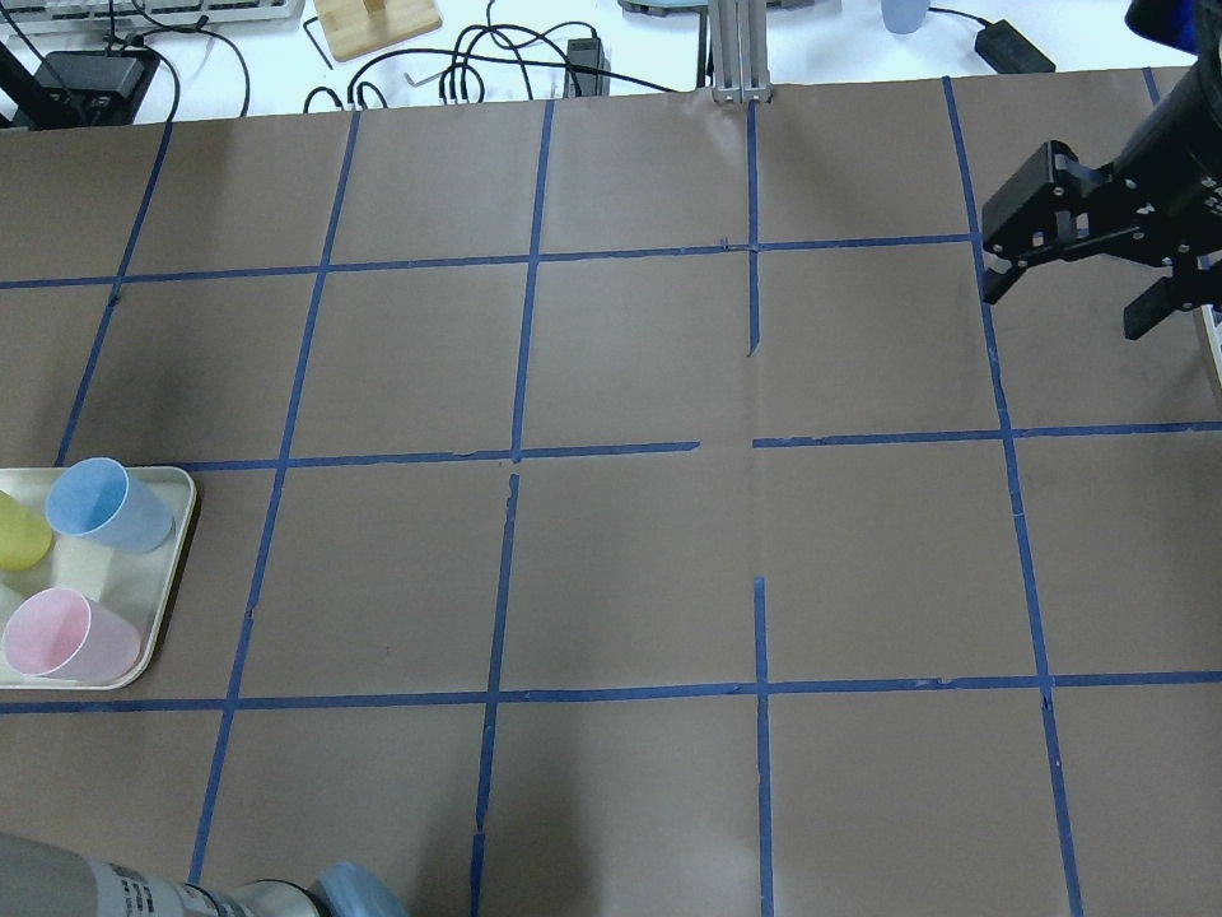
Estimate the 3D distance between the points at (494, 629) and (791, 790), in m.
0.30
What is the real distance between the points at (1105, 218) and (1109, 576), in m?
0.46
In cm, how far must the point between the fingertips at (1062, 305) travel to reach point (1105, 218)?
9.3
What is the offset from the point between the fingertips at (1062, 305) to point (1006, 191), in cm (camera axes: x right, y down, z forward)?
-5.8, -4.2, -8.3
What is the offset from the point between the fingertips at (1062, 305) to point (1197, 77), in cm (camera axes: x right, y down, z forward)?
0.3, -7.1, -14.8
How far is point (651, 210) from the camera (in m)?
1.01
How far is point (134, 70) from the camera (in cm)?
124.4
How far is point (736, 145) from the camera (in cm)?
103.9
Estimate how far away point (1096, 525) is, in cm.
83.1
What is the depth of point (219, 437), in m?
0.92
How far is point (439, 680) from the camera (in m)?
0.80
